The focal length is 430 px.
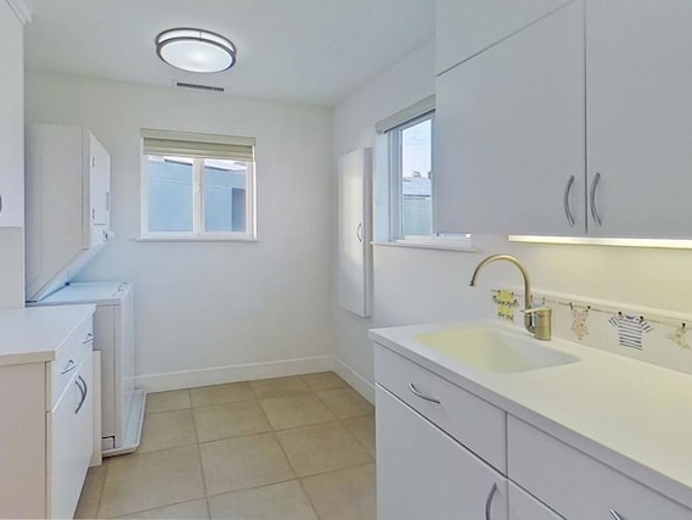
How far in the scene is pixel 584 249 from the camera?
1.48 meters

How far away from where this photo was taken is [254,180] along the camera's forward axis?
367 cm

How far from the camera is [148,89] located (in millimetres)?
3286

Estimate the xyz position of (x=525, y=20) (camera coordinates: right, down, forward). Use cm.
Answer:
(55, -74, 131)

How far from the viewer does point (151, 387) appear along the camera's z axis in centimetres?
341

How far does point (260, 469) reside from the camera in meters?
2.33

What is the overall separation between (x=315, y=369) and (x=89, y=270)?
2.02 metres

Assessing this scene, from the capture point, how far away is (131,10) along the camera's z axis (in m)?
2.17

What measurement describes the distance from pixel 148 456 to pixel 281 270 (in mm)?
1772

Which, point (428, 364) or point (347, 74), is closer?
point (428, 364)

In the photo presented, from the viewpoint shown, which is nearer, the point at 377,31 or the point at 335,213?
the point at 377,31

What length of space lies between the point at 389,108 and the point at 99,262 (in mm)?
2428

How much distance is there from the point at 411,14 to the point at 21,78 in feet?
6.58

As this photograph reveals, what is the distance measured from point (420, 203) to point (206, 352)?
2165 mm

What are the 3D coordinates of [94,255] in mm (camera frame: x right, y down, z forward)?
(-1858, -36, 3135)

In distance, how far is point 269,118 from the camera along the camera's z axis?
366 cm

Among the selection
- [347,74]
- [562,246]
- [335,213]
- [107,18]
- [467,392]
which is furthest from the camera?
[335,213]

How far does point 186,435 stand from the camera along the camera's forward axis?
271 centimetres

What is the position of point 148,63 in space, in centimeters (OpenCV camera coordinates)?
(-132, -132, 286)

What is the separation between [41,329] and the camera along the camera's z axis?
175cm

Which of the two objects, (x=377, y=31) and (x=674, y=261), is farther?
(x=377, y=31)

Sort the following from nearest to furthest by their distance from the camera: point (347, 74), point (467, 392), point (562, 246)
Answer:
point (467, 392), point (562, 246), point (347, 74)

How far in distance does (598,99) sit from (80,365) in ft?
7.37
